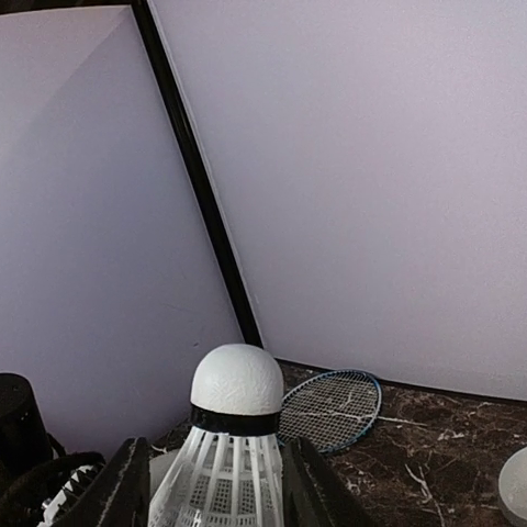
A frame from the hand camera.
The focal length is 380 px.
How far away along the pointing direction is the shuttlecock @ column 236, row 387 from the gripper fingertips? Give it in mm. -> 11 millimeters
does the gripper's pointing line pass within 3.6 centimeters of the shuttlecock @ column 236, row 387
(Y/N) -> Y
